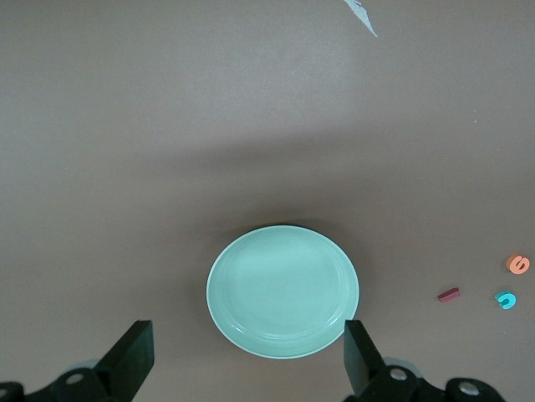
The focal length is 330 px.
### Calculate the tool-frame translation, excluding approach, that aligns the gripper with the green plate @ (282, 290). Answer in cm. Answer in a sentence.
To line the gripper up with the green plate @ (282, 290) in its own frame, it should move 2.7 centimetres to the right and 7.7 centimetres down.

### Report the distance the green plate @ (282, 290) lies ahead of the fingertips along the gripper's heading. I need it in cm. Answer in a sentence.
The gripper's remaining advance to be level with the green plate @ (282, 290) is 27.0 centimetres.

